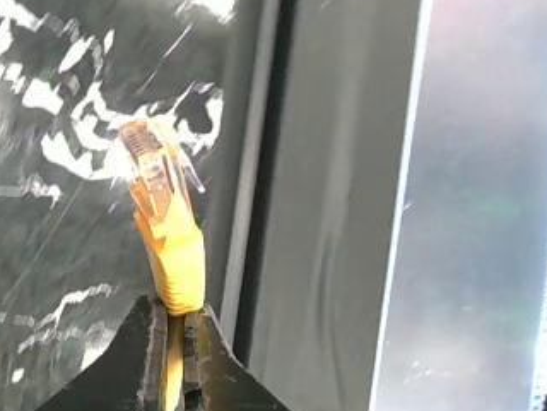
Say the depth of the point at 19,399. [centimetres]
It's 21.5 cm away.
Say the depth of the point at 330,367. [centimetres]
It's 36.8 cm away.
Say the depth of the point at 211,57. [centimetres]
It's 28.3 cm away.
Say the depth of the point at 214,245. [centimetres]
It's 29.1 cm away.
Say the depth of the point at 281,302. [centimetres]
It's 33.0 cm away.
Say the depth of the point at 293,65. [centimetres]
It's 32.7 cm away.
